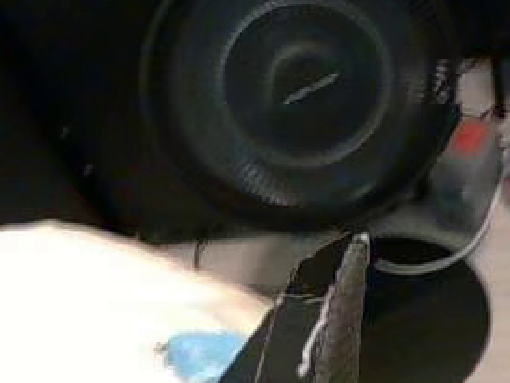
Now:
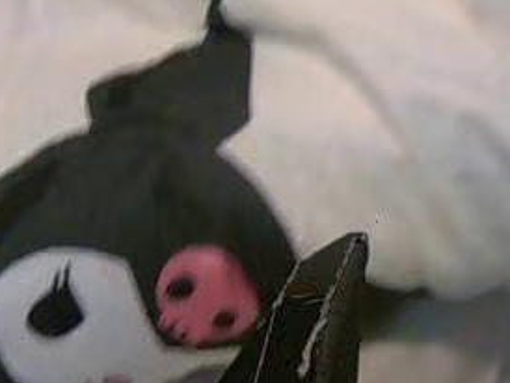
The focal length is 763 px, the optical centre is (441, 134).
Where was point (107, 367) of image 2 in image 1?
out of view
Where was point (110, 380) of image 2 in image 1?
out of view
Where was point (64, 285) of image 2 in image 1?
out of view
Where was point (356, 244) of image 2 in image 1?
on the gripper
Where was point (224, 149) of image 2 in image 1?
out of view
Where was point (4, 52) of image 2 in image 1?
out of view
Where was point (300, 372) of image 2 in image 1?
on the gripper
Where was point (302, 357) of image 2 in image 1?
on the gripper
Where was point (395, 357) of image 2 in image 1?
out of view
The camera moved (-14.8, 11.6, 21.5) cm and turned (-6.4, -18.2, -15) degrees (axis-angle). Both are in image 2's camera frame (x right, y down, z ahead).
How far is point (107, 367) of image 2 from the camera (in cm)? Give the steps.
Match in image 1: out of view, so can't triangulate
Estimated depth ≈ 28.7 cm
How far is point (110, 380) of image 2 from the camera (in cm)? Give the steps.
Match in image 1: out of view, so can't triangulate
Estimated depth ≈ 29.2 cm
